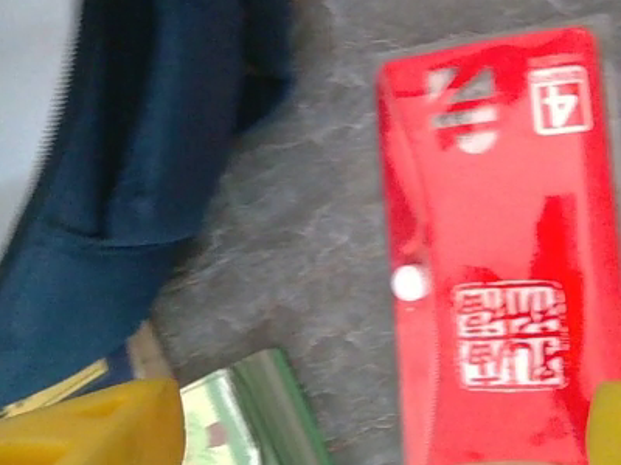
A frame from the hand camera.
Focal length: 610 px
the red packet offset from the jaw tips along pointing direction:
10 cm
the red packet left-right relation to gripper:
right
